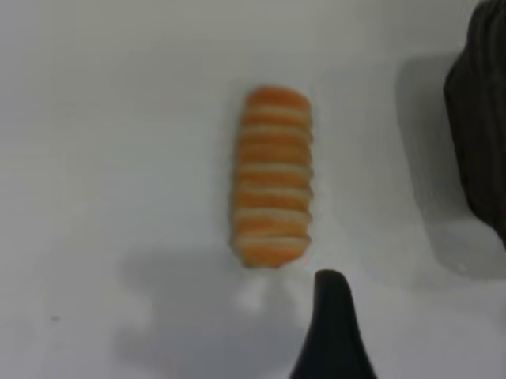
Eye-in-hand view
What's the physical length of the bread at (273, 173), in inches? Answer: Somewhere around 5.8 in.
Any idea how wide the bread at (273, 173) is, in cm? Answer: About 6.2 cm.
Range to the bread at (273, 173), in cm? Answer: The bread at (273, 173) sits about 37.4 cm away.
